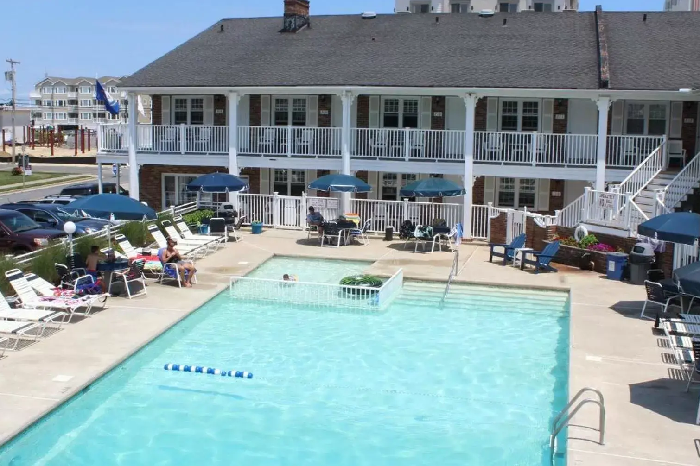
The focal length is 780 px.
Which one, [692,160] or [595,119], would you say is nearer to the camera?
[692,160]

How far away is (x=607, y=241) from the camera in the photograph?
21567 millimetres

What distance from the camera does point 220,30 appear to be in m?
34.8

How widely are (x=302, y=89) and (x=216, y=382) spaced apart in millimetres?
16479

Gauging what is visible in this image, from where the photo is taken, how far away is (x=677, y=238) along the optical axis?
1543 cm

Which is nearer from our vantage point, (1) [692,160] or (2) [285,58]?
(1) [692,160]

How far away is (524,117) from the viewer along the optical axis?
28.8 metres

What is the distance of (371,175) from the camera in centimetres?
3015

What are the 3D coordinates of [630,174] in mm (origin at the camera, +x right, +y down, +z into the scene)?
(8327, -1734, 23436)

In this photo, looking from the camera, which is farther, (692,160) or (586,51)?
(586,51)

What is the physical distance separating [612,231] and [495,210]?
15.0 feet

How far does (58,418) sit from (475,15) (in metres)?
26.7

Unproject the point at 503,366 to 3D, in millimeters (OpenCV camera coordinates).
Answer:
(2749, 2392, 14183)

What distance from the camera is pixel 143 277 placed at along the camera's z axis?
59.2 ft

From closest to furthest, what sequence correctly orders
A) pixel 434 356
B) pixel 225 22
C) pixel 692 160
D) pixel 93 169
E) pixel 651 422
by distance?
pixel 651 422 < pixel 434 356 < pixel 692 160 < pixel 225 22 < pixel 93 169

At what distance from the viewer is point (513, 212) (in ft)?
78.3

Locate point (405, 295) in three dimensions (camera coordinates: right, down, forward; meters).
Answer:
(1.36, 1.54, 19.33)

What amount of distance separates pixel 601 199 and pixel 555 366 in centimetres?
905

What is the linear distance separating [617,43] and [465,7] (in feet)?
69.8

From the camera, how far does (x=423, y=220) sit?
1024 inches

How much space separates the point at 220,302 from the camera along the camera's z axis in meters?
18.1

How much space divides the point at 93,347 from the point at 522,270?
12.1 metres

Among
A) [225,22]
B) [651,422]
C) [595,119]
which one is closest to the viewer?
[651,422]
